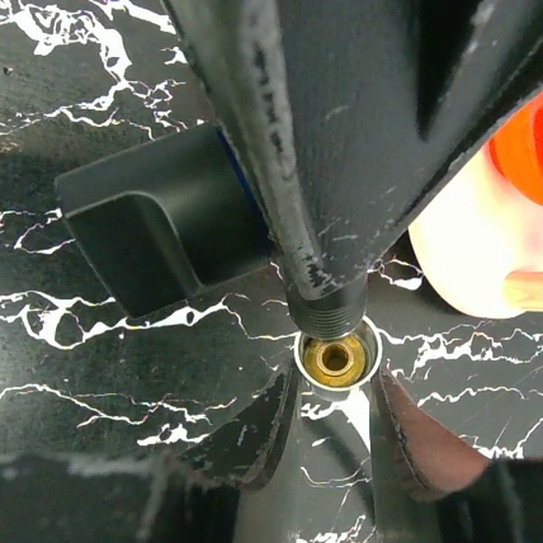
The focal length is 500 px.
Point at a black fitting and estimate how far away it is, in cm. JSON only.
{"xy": [327, 317], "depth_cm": 11.2}
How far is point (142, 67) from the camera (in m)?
0.263
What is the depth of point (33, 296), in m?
0.239
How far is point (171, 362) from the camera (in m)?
0.278
